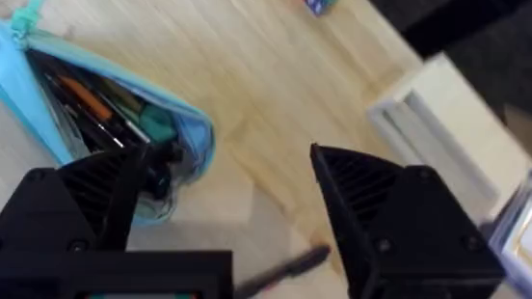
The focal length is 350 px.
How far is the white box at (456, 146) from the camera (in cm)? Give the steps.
Actual size: about 18.2 cm
Opposite edges: (403, 83), (504, 203)
Size in pixels = sqrt((504 - 403)^2 + (203 - 83)^2) = 157 px
Distance from the camera = focal length * actual size / size in pixels = 350 * 18.2 / 157 = 40.6 cm
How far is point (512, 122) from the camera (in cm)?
158.5
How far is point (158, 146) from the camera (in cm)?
34.7
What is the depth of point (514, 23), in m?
1.975
